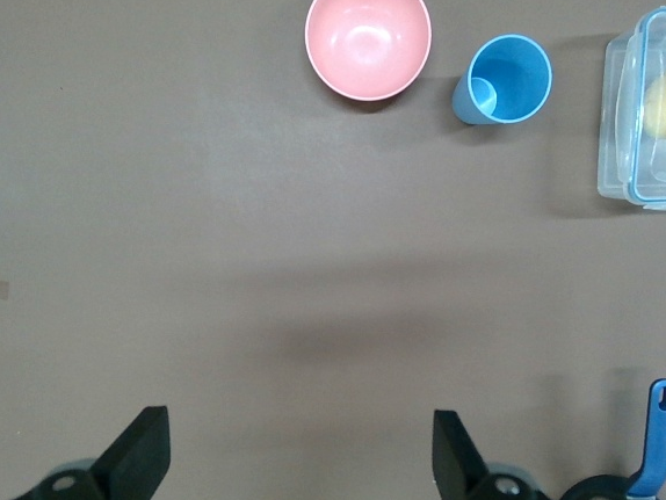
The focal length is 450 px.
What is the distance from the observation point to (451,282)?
570 millimetres

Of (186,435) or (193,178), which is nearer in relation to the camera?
(193,178)

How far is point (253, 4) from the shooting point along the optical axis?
0.524 metres

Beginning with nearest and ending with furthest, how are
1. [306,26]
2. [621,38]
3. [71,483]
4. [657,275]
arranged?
[71,483] < [306,26] < [621,38] < [657,275]

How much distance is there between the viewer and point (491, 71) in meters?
0.512

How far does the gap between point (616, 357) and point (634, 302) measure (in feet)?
0.254

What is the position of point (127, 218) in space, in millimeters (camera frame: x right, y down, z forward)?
(-253, -38, 552)

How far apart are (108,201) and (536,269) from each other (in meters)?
0.542

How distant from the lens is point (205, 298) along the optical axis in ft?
1.857

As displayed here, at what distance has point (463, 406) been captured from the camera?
0.591m

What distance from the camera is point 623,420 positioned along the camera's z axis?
59.9cm

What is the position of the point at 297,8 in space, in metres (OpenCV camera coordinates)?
(-0.041, -0.283, 0.526)

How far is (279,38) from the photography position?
0.530m

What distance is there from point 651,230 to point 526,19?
308 millimetres

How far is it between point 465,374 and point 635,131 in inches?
13.56

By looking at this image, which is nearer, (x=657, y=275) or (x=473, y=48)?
(x=473, y=48)

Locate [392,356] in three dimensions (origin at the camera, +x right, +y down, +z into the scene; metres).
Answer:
(0.078, 0.139, 0.581)

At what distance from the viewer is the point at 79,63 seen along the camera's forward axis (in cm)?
52.8

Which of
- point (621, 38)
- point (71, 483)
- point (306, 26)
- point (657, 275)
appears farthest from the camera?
point (657, 275)

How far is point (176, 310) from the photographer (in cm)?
56.7

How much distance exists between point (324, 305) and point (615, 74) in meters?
0.443

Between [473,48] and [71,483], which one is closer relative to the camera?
[71,483]

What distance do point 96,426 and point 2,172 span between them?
1.120ft
